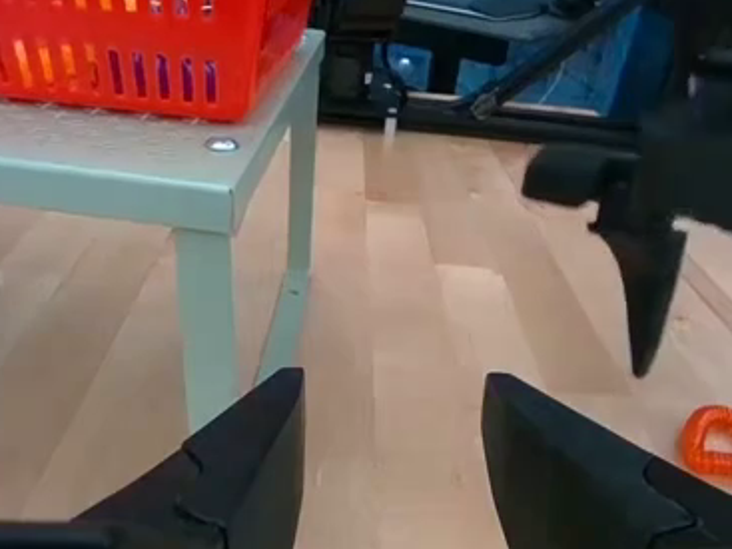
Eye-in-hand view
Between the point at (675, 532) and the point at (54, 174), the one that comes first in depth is the point at (675, 532).
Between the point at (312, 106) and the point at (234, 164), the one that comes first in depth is the point at (234, 164).
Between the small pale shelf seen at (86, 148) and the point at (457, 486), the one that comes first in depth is the small pale shelf seen at (86, 148).
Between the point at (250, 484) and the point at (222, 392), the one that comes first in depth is the point at (250, 484).
